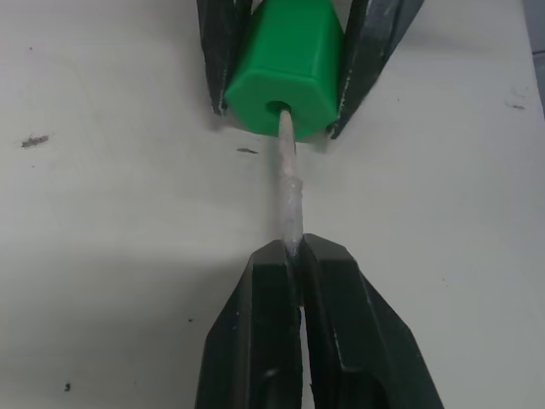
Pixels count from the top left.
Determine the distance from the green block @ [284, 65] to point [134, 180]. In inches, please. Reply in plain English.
A string stretched from the green block @ [284, 65] to point [134, 180] would measure 2.0in.
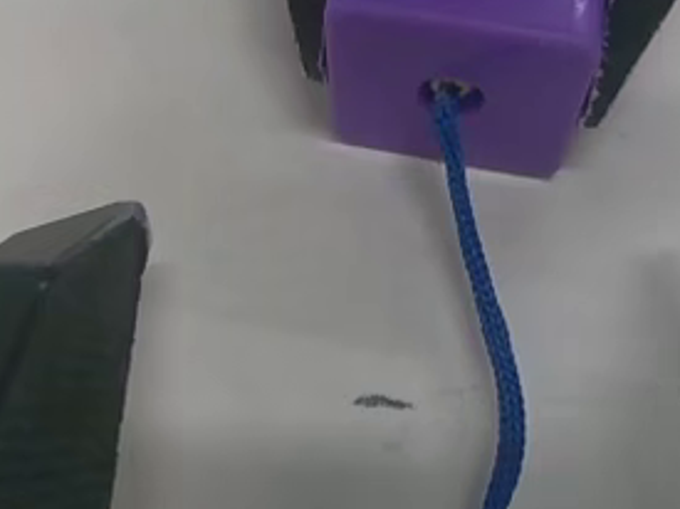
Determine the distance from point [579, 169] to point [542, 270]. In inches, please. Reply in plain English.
A string stretched from point [579, 169] to point [542, 270] would measure 0.6in.
